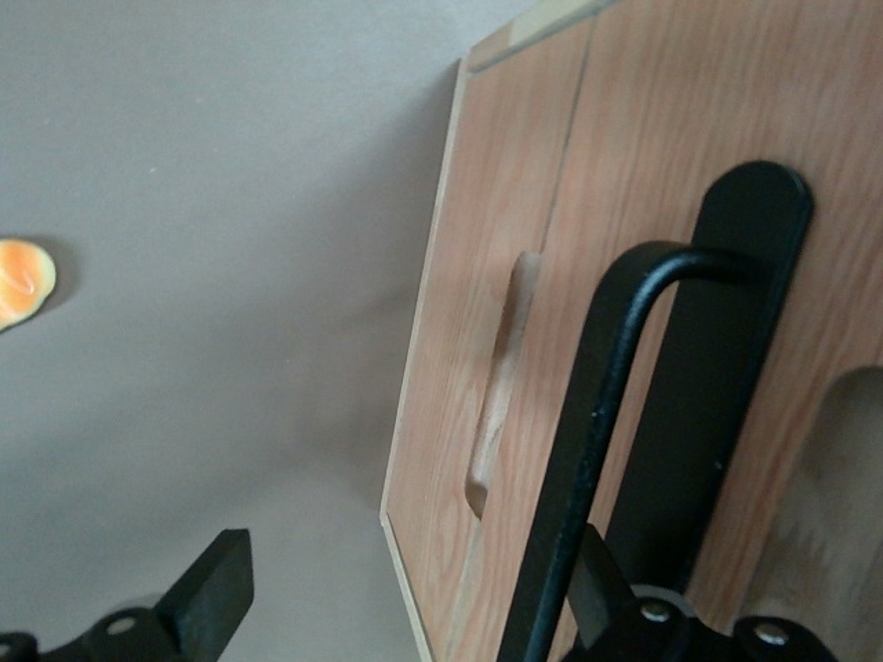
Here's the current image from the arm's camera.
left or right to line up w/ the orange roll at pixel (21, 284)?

left

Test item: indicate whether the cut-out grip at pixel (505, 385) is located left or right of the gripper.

right

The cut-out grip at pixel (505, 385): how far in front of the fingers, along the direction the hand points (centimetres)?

7.4

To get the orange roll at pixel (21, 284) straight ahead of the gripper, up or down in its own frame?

up

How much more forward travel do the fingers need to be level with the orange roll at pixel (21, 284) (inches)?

5.1

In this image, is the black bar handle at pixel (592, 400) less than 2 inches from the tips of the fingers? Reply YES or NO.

NO.

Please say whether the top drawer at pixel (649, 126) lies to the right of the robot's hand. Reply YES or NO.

YES.

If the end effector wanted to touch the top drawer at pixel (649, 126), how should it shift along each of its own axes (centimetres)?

7.3 right, 11.5 up and 1.5 forward

